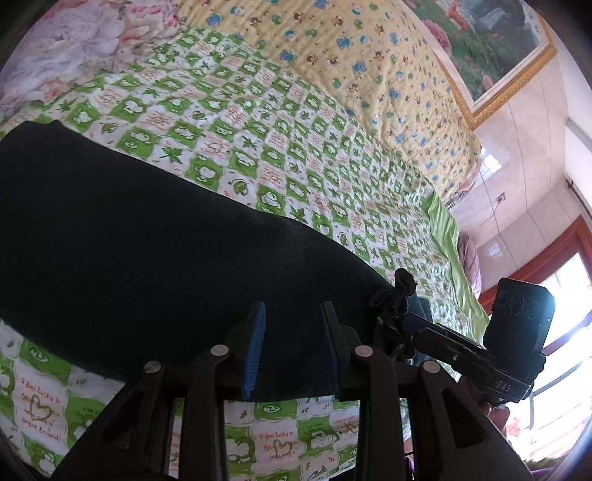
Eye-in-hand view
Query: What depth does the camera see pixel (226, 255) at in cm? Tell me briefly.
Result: 15.9 cm or so.
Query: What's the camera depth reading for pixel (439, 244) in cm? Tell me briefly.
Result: Its depth is about 64.7 cm.
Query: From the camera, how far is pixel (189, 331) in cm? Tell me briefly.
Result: Maybe 12.1 cm.
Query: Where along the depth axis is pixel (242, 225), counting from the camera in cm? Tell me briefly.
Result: I'd say 17.9 cm.
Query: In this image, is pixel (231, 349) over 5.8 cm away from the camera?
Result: yes
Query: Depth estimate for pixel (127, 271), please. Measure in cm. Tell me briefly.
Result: Pixel (127, 271) sits about 11.0 cm away.
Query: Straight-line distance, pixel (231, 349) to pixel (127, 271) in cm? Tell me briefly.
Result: It's about 8.5 cm.
